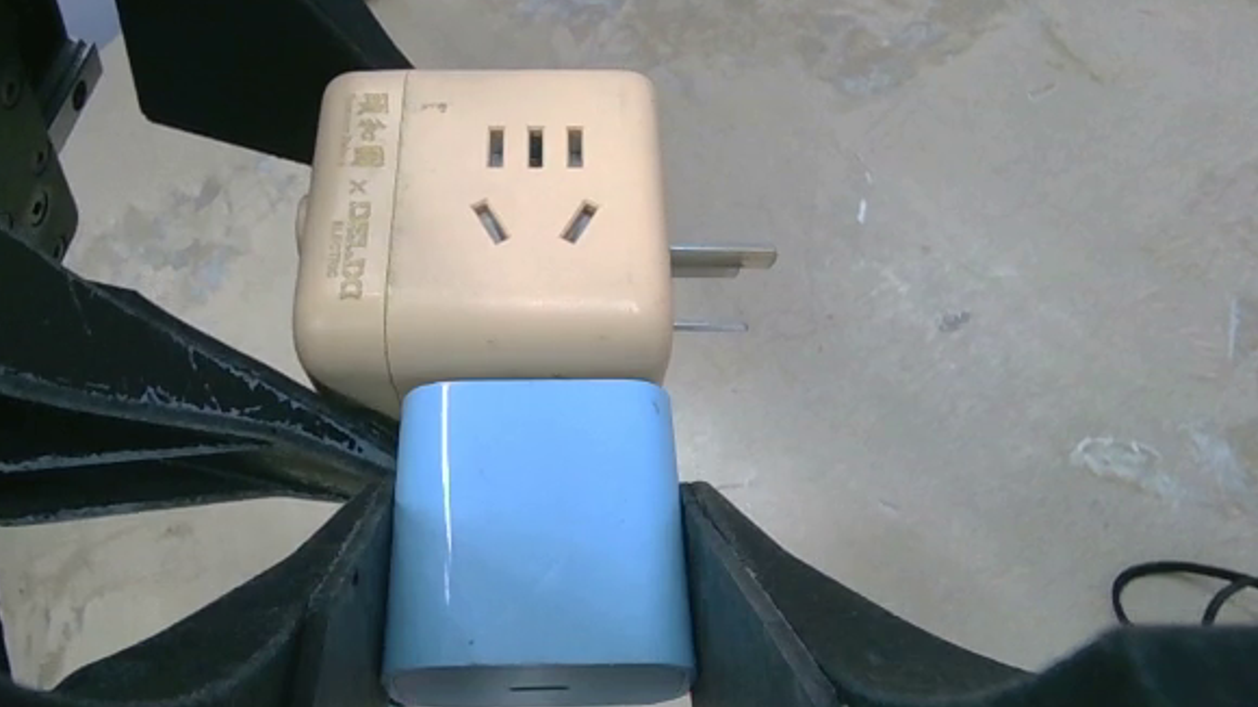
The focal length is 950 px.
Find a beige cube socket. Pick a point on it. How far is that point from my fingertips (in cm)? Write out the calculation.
Where the fingertips would meet: at (543, 496), depth ~ 14.8 cm
Beige cube socket: at (482, 272), depth ~ 14.1 cm
Forward = object depth - fingertip depth = 14.1 - 14.8 = -0.7 cm
Right of the fingertips ~ -0.9 cm
Down from the fingertips ~ -3.5 cm
Straight-line distance = sqrt(forward**2 + right**2 + down**2) = sqrt((-0.7)**2 + (-0.9)**2 + (-3.5)**2) = 3.7 cm
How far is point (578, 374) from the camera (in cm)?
14.1
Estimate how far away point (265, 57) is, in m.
0.173
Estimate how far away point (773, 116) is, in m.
0.361
